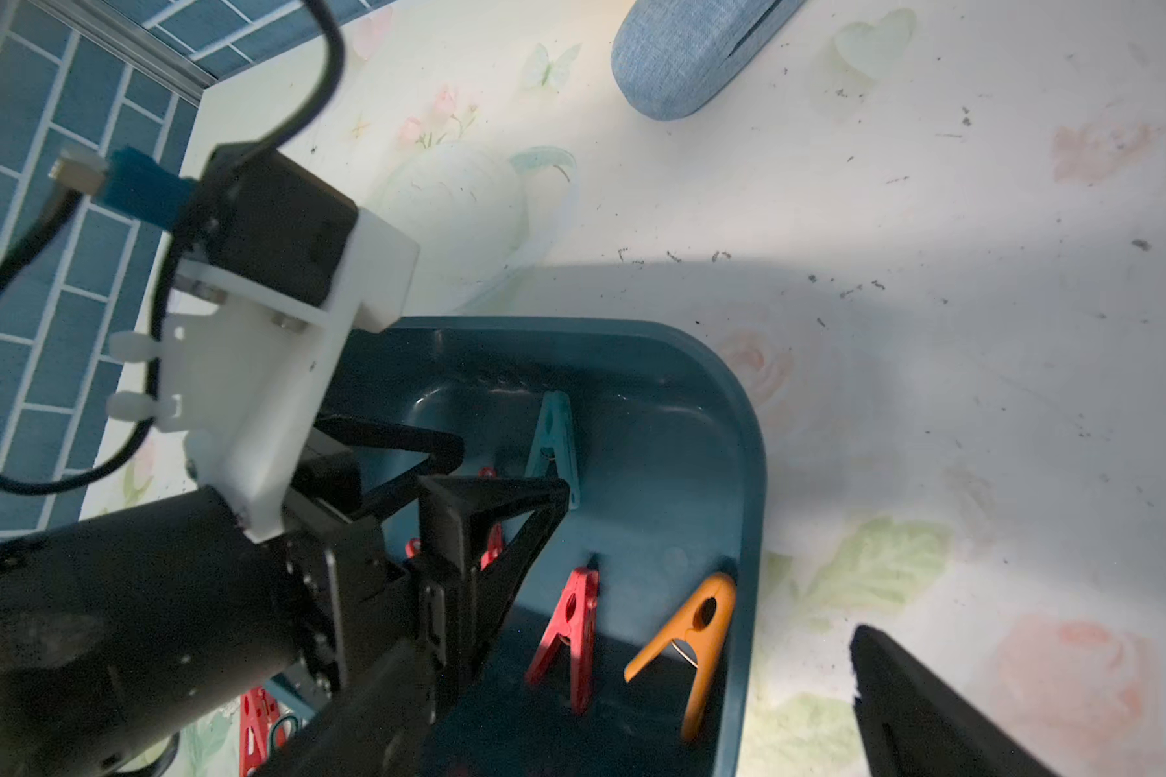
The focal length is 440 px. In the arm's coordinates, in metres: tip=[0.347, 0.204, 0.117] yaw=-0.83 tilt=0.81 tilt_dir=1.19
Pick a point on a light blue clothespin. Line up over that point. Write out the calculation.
Light blue clothespin: pixel (555, 430)
Going straight down, the gripper lands at: (723, 593)
Gap right in the image: about -0.081 m
Gap up in the image: about 0.066 m
Image right, in the arm's axes = (cos(yaw), sin(yaw)) = (cos(-0.83), sin(-0.83)) = (0.675, -0.738)
Image up, in the arm's axes = (-sin(yaw), cos(yaw)) = (0.738, 0.675)
Move = gap right * image right + gap up * image up = -0.081 * (0.675, -0.738) + 0.066 * (0.738, 0.675) = (-0.006, 0.104) m
Target = tip + move = (0.347, 0.204) + (-0.006, 0.104) = (0.341, 0.308) m
Distance to move = sqrt((-0.006)^2 + 0.104^2) = 0.104 m
Lined up to begin with (within 0.02 m)? 0.104 >= 0.02, so no
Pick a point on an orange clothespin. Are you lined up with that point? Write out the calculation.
Orange clothespin: pixel (698, 625)
Going straight down, the gripper lands at: (723, 593)
Gap right in the image: about -0.011 m
Gap up in the image: about -0.013 m
Image right, in the arm's axes = (cos(yaw), sin(yaw)) = (cos(-0.83), sin(-0.83)) = (0.675, -0.738)
Image up, in the arm's axes = (-sin(yaw), cos(yaw)) = (0.738, 0.675)
Move = gap right * image right + gap up * image up = -0.011 * (0.675, -0.738) + (-0.013) * (0.738, 0.675) = (-0.017, -0.001) m
Target = tip + move = (0.347, 0.204) + (-0.017, -0.001) = (0.330, 0.203) m
Distance to move = sqrt((-0.017)^2 + (-0.001)^2) = 0.017 m
Lined up (within 0.02 m)? 0.017 < 0.02, so yes
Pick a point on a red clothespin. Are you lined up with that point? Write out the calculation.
Red clothespin: pixel (573, 625)
Going straight down, the gripper lands at: (723, 593)
Gap right in the image: about -0.069 m
Gap up in the image: about -0.018 m
Image right, in the arm's axes = (cos(yaw), sin(yaw)) = (cos(-0.83), sin(-0.83)) = (0.675, -0.738)
Image up, in the arm's axes = (-sin(yaw), cos(yaw)) = (0.738, 0.675)
Move = gap right * image right + gap up * image up = -0.069 * (0.675, -0.738) + (-0.018) * (0.738, 0.675) = (-0.060, 0.039) m
Target = tip + move = (0.347, 0.204) + (-0.060, 0.039) = (0.287, 0.243) m
Distance to move = sqrt((-0.060)^2 + 0.039^2) = 0.072 m
Lined up (within 0.02 m)? 0.072 >= 0.02, so no
